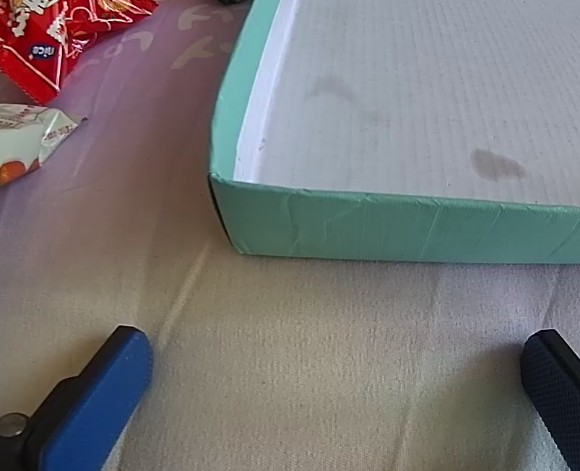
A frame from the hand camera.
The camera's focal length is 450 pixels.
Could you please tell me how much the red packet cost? I'm afraid the photo can't tell me what the red packet cost.
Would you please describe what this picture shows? A shallow green box with a pale, stained interior sits on a wrinkled cloth, with shiny packets at the upper left and two gripper fingers at the lower edges.
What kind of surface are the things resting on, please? A wrinkled, light-coloured cloth.
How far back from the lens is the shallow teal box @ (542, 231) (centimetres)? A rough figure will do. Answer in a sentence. Its depth is about 9 centimeters.
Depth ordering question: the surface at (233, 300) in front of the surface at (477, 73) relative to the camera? yes
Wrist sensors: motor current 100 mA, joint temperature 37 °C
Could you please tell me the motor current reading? 100 mA
